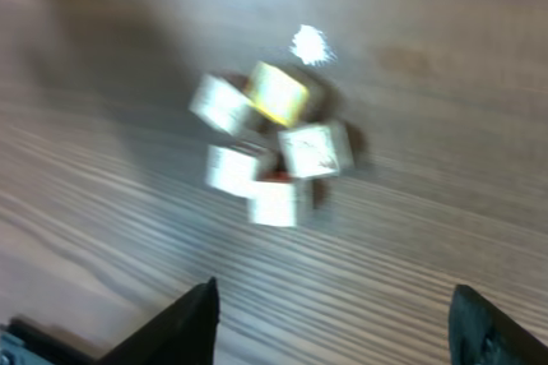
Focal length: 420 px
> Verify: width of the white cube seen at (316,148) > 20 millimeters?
Yes.
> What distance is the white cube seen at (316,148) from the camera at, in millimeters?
~265 millimeters.
